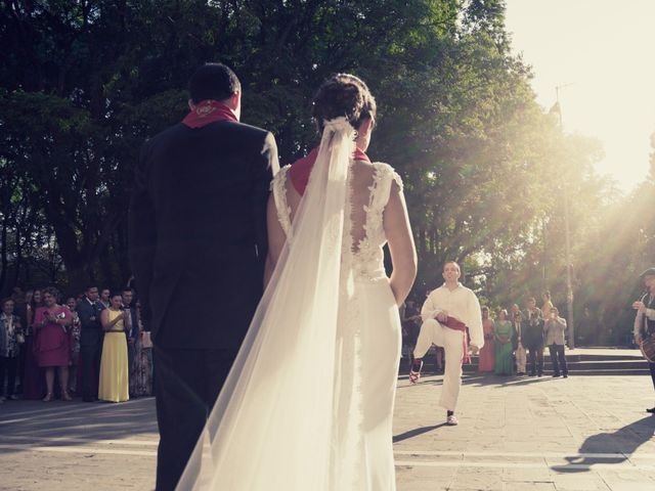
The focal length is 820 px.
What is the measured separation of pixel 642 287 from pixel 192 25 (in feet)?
144

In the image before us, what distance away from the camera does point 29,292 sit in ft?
55.7

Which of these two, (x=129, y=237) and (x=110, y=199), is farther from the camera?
(x=110, y=199)

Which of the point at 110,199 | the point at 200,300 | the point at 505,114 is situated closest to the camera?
the point at 200,300

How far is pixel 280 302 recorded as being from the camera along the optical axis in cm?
382

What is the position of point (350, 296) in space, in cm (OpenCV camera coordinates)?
(11, 25, 406)

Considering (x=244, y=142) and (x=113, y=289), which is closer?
(x=244, y=142)

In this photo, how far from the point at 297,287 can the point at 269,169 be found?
584 mm

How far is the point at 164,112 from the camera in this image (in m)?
18.6

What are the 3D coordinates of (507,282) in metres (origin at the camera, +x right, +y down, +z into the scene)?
(11.02, 2.29, 50.56)

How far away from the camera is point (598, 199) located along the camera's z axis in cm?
5712

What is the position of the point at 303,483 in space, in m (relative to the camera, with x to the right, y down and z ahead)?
(-0.11, 1.04, 3.62)

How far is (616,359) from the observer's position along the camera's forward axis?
1081 inches

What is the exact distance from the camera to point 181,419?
3.55m

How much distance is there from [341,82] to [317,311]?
3.84 ft

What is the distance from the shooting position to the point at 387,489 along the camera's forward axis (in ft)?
12.7

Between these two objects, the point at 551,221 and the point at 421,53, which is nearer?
the point at 421,53

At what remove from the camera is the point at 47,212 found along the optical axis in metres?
22.6

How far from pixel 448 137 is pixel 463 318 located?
13.9 metres

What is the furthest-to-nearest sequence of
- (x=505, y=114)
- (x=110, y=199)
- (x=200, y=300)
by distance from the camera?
(x=505, y=114) → (x=110, y=199) → (x=200, y=300)

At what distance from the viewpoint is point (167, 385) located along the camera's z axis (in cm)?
358

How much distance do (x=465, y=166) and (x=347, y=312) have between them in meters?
22.3

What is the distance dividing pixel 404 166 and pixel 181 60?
704cm
